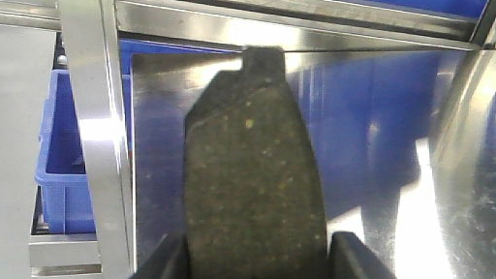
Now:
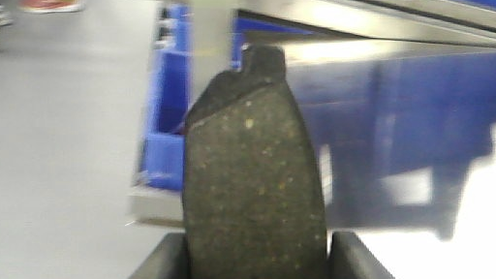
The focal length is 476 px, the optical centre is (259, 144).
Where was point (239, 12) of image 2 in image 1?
[126, 33]
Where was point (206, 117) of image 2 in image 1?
moved
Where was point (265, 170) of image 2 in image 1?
moved
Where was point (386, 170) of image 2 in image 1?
hidden
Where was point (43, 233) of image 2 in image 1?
out of view
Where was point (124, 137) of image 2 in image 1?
[33, 167]
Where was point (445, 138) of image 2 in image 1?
[366, 164]
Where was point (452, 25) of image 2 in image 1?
[364, 29]
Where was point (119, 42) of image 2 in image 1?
[21, 60]
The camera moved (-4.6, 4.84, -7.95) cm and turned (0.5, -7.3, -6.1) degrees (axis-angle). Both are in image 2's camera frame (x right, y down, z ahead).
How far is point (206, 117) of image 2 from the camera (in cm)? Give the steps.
In image 1: it moved, so can't triangulate
Depth by eye ≈ 10.9 cm
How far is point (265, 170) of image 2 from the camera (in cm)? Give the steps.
In image 1: it moved, so can't triangulate
Depth by eye ≈ 10.9 cm
